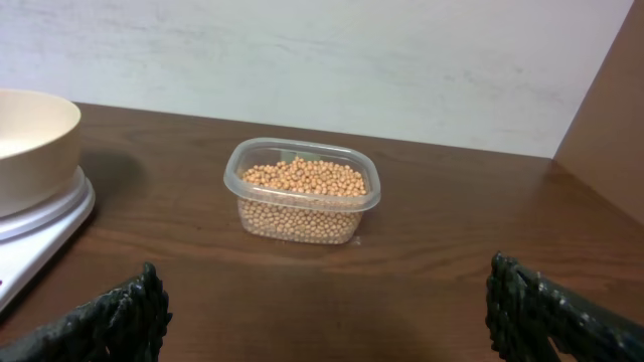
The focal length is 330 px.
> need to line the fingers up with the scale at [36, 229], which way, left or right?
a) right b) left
b) left
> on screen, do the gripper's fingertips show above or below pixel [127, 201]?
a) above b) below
b) below
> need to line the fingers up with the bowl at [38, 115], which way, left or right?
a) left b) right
a) left
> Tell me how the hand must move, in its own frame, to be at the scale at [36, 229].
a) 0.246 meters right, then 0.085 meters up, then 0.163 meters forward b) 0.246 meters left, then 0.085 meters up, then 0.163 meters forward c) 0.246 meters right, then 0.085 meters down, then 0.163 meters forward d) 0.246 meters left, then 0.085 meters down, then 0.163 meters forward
d) 0.246 meters left, then 0.085 meters down, then 0.163 meters forward
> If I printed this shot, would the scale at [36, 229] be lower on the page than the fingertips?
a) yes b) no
b) no
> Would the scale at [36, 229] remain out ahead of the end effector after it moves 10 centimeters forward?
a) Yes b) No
a) Yes
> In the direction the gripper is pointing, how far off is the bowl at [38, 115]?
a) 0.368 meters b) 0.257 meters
b) 0.257 meters
